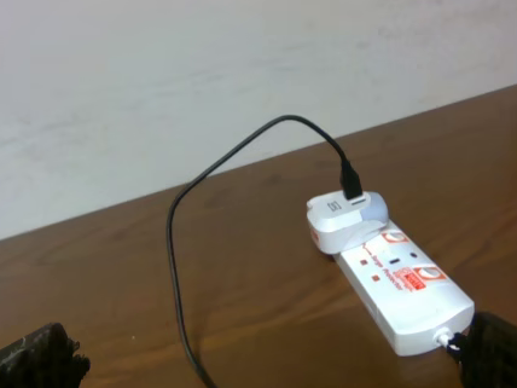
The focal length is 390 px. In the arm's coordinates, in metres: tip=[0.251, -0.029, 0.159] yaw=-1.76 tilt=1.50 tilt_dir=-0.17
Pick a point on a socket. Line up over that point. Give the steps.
Socket: at (395, 281)
Spot straight below the gripper: below the picture
Offset right in the picture: about 0.074 m
Offset up in the picture: about 0.173 m
Picture right, in the arm's axes = (cos(yaw), sin(yaw)) = (cos(-1.76), sin(-1.76)) = (-0.188, -0.982)
Picture up, in the arm's axes = (-sin(yaw), cos(yaw)) = (0.982, -0.188)
Move = offset right * picture right + offset up * picture up = 0.074 * (-0.188, -0.982) + 0.173 * (0.982, -0.188) = (0.156, -0.105) m
Target = tip + move = (0.251, -0.029) + (0.156, -0.105) = (0.407, -0.134) m
Distance to move = sqrt(0.156^2 + (-0.105)^2) = 0.188 m
Already lined up (within 0.02 m)? 0.188 >= 0.02, so no
